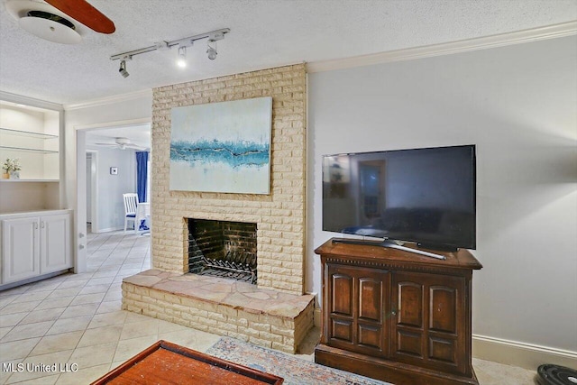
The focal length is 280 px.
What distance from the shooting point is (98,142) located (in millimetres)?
6445

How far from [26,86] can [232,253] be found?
3070mm

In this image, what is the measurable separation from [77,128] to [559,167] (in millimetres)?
5376

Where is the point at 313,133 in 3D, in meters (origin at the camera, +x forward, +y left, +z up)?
(2.64, -0.24, 0.56)

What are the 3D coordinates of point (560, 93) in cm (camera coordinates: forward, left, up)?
(195, -193, 70)

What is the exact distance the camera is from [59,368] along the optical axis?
1985 mm

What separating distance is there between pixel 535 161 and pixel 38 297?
16.6 feet

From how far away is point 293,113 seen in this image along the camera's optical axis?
8.57 ft

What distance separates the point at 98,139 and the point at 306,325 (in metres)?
6.23

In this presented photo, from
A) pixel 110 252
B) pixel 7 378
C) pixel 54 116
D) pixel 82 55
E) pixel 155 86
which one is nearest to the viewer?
pixel 7 378

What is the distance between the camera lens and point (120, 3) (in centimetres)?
170

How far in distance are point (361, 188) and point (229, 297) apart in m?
1.54

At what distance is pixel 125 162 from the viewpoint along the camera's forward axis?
7809 mm

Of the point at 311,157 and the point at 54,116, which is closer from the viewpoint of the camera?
the point at 311,157

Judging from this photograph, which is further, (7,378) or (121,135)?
(121,135)

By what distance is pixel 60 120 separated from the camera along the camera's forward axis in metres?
4.02

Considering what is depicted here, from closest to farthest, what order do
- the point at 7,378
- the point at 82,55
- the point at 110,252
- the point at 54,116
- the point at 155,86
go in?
1. the point at 7,378
2. the point at 82,55
3. the point at 155,86
4. the point at 54,116
5. the point at 110,252

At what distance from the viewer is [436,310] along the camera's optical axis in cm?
178

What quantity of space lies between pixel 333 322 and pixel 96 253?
16.1 ft

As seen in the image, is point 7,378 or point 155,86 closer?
point 7,378

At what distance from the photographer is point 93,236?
258 inches

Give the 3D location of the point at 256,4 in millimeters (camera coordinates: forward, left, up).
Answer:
(1721, 200, 1171)

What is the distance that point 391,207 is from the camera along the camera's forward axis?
2.07 meters
